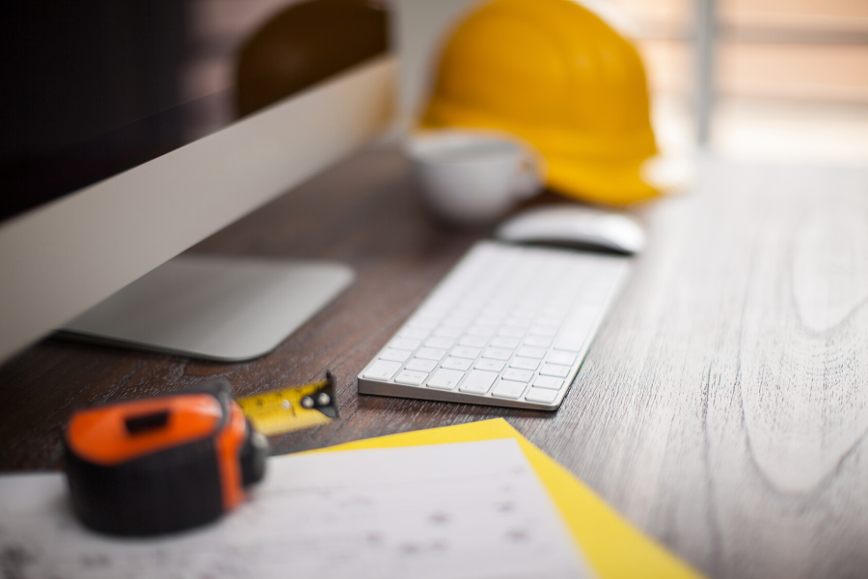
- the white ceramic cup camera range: 34.1 inches
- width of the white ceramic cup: 4.1 inches
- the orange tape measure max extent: 3.8 inches
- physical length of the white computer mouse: 4.3 inches
